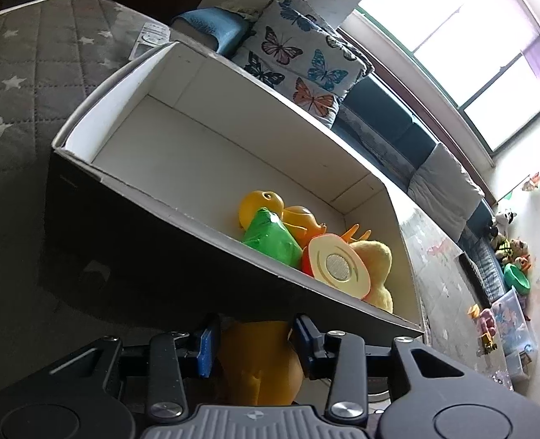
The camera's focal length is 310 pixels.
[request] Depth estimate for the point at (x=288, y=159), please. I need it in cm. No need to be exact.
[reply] 33 cm
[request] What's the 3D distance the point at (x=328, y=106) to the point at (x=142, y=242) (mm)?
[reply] 1501 mm
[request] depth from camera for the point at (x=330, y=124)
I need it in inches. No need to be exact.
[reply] 59 in
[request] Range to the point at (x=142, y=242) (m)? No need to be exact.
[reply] 0.14 m
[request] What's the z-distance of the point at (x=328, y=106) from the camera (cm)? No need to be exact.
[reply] 148 cm
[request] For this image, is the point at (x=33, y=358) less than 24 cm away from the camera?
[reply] yes
